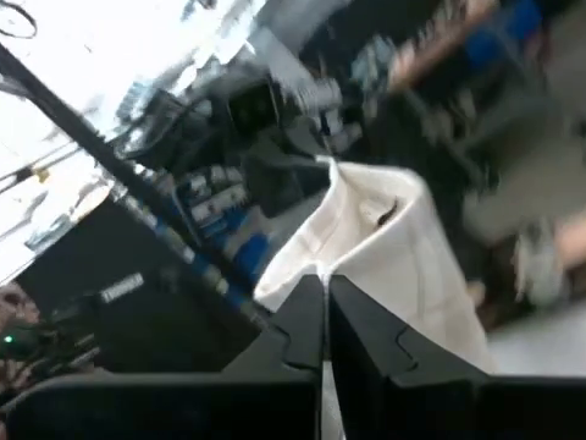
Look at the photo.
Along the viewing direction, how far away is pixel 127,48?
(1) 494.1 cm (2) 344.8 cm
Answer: 2
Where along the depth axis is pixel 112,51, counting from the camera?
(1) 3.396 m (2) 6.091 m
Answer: 1
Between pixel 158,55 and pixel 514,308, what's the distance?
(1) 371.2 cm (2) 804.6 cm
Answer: 1
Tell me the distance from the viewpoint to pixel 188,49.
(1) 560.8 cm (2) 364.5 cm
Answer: 2
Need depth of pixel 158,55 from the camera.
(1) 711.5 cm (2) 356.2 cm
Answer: 2
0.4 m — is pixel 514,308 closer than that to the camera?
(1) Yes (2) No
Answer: 2
